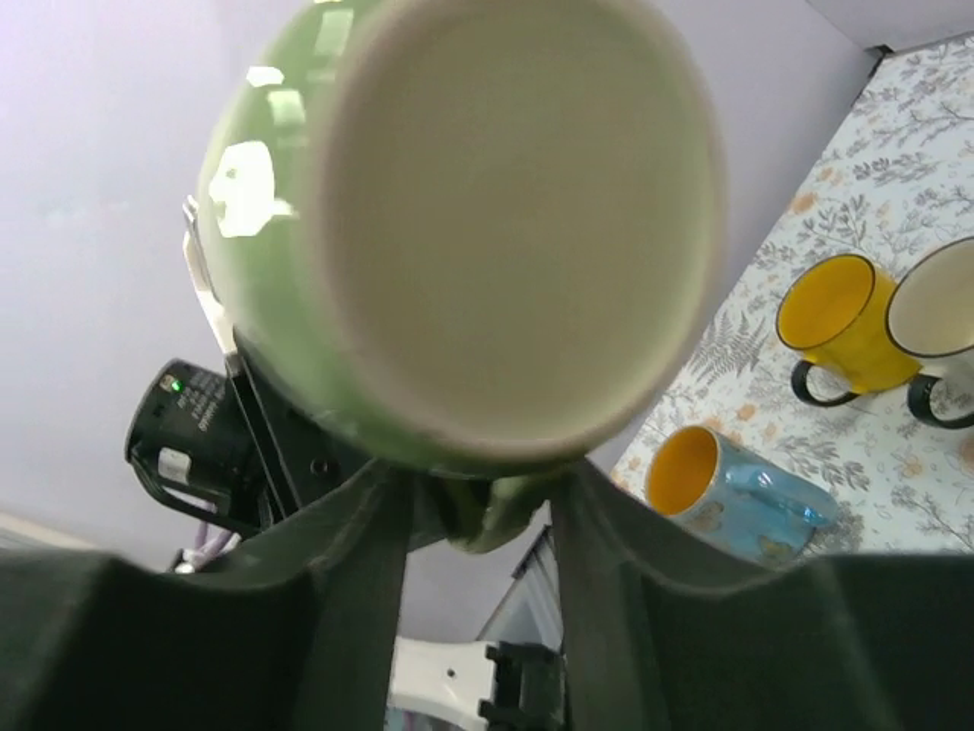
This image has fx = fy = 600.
**Straight-line distance, gripper fingertips to the green mug at x=461, y=197? Round it.**
Approx. 0.07 m.

